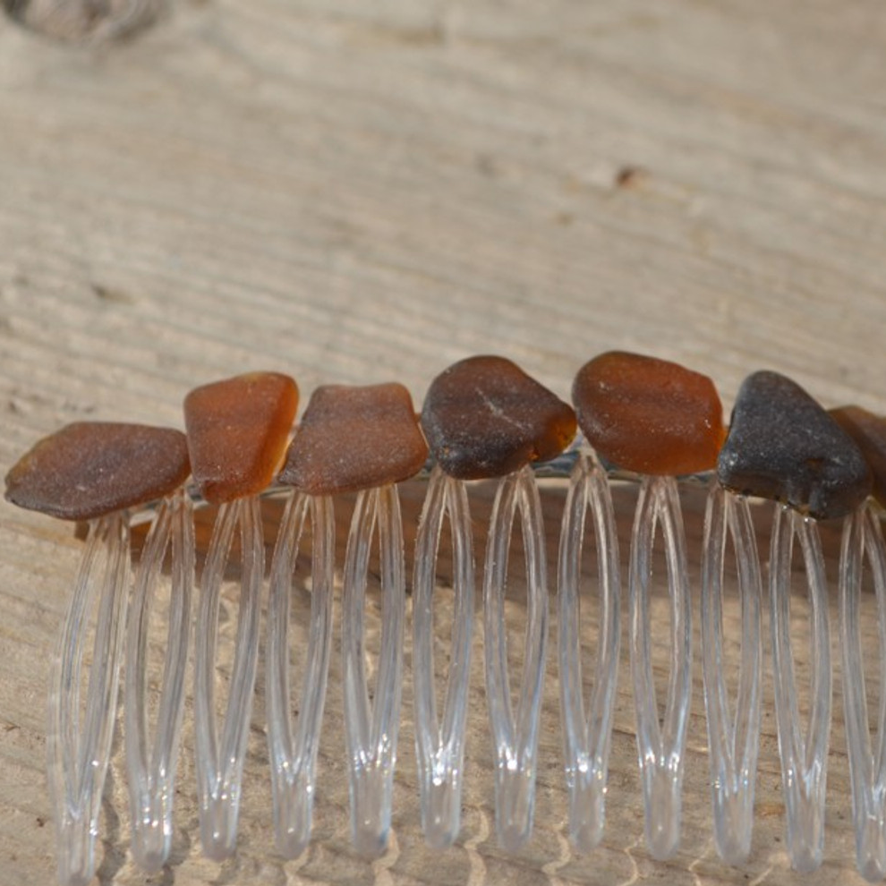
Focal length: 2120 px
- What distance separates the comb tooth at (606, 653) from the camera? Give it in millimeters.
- About 166 mm
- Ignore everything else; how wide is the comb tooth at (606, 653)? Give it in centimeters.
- About 0.4 cm
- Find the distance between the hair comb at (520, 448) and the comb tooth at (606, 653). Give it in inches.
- About 0.7 in
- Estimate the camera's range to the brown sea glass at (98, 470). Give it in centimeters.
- About 16.8 cm
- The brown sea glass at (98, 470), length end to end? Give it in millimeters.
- About 15 mm
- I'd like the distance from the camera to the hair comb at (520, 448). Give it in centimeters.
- About 16.7 cm
